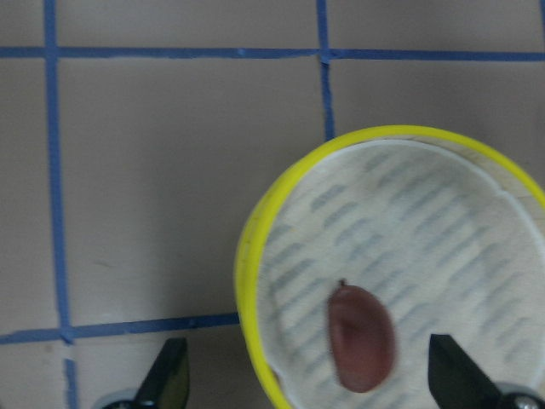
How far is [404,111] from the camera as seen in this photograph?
1.260ft

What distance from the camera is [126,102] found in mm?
354

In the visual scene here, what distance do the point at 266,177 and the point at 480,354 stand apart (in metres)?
0.223

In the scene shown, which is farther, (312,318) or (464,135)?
(464,135)

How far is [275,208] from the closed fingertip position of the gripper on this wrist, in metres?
0.111

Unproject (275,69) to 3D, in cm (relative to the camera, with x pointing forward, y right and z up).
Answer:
(37.2, 0.1, 12.9)

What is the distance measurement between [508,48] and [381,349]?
335 mm

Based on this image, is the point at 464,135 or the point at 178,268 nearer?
the point at 178,268

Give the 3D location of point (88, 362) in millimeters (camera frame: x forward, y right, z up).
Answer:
(335, -159, -133)

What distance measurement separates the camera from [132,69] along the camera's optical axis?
0.356 m

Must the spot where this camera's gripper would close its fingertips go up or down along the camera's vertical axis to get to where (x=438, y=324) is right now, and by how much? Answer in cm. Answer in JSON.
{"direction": "down", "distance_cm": 3.3}

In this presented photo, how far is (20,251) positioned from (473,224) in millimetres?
368

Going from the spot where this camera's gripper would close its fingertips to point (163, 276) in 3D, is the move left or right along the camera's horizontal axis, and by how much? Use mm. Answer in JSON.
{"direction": "left", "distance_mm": 110}

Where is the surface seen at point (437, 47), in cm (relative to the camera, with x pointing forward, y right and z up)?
(39.3, 16.2, 15.8)

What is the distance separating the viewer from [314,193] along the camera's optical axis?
282mm

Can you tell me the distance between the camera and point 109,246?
0.344 meters

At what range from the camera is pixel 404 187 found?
29.3 centimetres

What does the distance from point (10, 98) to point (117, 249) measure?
160mm

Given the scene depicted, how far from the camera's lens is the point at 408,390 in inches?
10.95

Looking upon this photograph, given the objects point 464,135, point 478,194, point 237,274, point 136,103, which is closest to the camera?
point 478,194

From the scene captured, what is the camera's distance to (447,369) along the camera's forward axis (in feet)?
0.429

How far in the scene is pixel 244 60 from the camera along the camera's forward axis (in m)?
0.369

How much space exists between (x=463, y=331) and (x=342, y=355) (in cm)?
10.1

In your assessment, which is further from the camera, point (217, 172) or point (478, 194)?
point (217, 172)

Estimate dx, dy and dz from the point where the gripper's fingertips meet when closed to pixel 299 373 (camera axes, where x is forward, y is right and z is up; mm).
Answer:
(118, 5, -60)

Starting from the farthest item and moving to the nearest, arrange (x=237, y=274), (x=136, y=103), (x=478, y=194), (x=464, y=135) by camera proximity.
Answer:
(x=464, y=135), (x=136, y=103), (x=237, y=274), (x=478, y=194)

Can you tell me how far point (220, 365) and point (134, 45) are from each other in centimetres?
29.6
